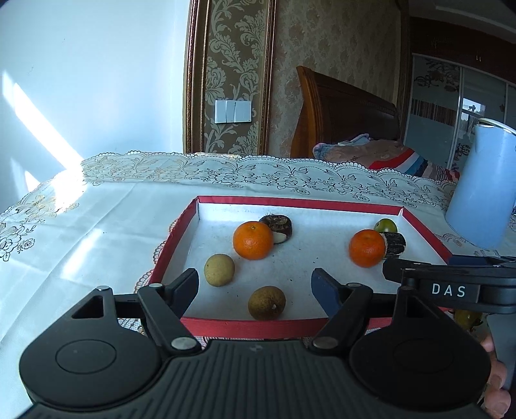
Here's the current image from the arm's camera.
After releasing the green fruit at [386, 224], which way in the camera image should the wrist move to get to the yellow-green fruit at [219, 268], right or left?
Answer: left
Pulling a string tight with the green fruit at [386, 224] as the anchor and the round brown-green fruit at [266, 304] as the far end, which way does it stretch in the image, left or right?
Answer: left
If pixels are streamed from the bottom row upward, does the green fruit at [386, 224] arrive before the round brown-green fruit at [266, 304]?
Answer: no
If something moved straight from the lens to each object at the same pace, which trip, to the green fruit at [386, 224] or the round brown-green fruit at [266, 304], would be slower?
Answer: the green fruit
